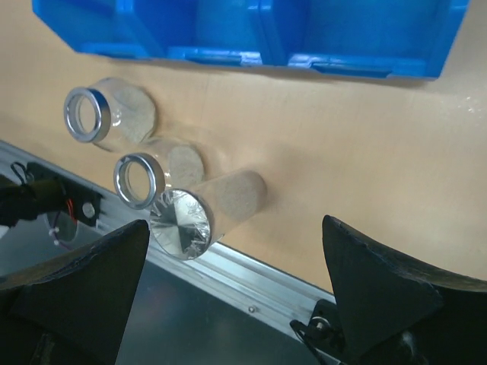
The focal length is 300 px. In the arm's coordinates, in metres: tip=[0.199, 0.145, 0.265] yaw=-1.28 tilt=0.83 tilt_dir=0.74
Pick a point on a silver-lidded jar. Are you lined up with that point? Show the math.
Silver-lidded jar: at (181, 224)
Spot straight below the gripper: (327, 173)
Offset right in the image ~ -0.103 m
Offset up in the image ~ -0.036 m
Image right, in the arm's axes = (cos(yaw), sin(yaw)) = (cos(-1.28), sin(-1.28)) = (0.287, -0.958)
Image up, in the arm's axes = (-sin(yaw), cos(yaw)) = (0.958, 0.287)
Move = offset right * image right + offset up * image up = -0.103 * (0.287, -0.958) + (-0.036) * (0.958, 0.287) = (-0.064, 0.088) m
New position = tip + move = (0.199, 0.145) + (-0.064, 0.088) = (0.135, 0.233) m
Distance to move = sqrt((-0.064)**2 + 0.088**2) = 0.109 m
Lined up (within 0.02 m)? 0.109 >= 0.02, so no
